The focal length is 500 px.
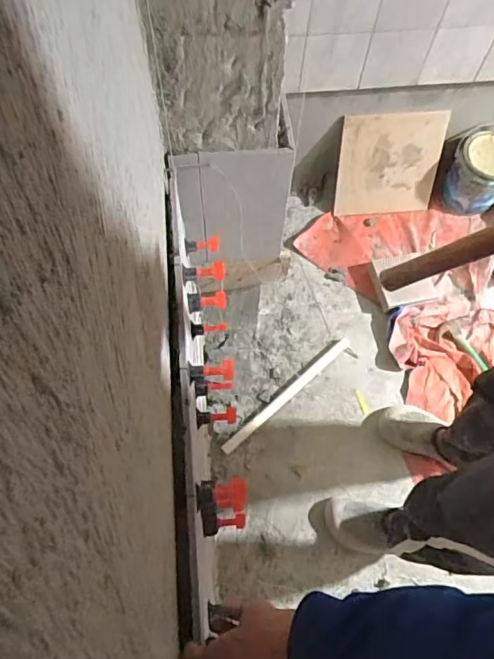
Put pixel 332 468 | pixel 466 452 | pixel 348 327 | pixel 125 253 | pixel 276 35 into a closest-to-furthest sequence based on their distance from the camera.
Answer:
pixel 125 253
pixel 276 35
pixel 466 452
pixel 332 468
pixel 348 327

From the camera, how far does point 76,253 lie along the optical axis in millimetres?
247

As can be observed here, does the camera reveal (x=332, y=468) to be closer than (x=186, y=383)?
No

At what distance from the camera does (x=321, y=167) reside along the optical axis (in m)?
1.50

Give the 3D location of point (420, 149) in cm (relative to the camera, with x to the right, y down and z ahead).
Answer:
(51.1, -52.8, 146.0)

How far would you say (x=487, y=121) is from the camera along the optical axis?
56.39 inches

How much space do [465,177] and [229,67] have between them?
105.9 cm

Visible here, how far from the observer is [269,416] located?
1315 millimetres

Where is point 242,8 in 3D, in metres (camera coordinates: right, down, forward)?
(-0.005, -0.366, 0.567)

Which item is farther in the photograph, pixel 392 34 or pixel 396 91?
pixel 396 91

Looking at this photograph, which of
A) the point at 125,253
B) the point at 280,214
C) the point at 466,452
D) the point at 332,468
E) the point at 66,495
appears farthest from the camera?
the point at 332,468

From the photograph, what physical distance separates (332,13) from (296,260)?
0.64m

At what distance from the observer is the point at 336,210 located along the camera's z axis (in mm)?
1564

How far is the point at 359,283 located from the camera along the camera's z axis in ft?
4.87

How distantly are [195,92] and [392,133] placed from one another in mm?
922

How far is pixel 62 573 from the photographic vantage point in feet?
0.63

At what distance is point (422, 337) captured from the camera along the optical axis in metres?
1.40

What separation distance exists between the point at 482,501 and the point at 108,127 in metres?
0.60

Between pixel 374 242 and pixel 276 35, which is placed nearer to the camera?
pixel 276 35

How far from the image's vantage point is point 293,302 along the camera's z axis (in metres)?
1.47

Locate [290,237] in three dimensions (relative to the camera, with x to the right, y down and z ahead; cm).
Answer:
(13.3, -28.2, 152.0)

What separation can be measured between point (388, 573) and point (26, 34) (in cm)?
127.6

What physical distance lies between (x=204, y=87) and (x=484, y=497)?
64.4 centimetres
